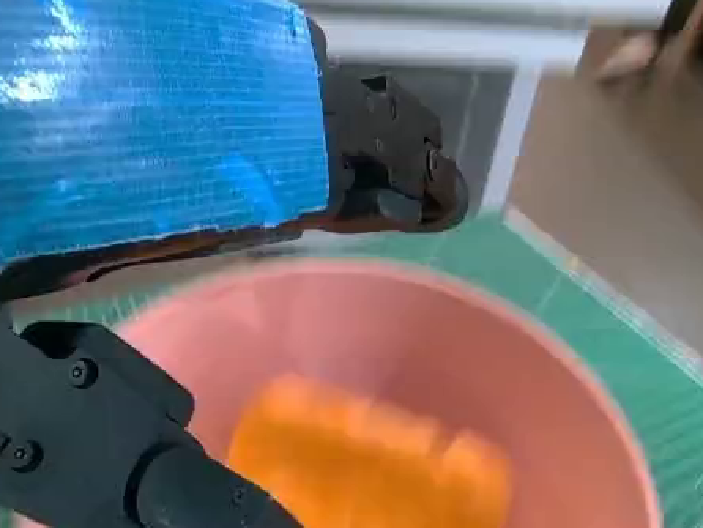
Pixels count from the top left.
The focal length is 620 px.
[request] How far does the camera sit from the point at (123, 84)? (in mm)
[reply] About 63 millimetres from the camera.
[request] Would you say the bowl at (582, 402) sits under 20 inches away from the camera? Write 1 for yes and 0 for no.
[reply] 1
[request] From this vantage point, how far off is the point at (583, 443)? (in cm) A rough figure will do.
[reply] About 23 centimetres.
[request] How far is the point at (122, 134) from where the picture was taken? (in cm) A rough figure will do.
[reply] Maybe 6 centimetres.
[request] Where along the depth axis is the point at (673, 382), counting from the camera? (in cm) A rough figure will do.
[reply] 37 centimetres.
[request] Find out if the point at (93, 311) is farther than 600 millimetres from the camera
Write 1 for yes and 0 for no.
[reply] 0
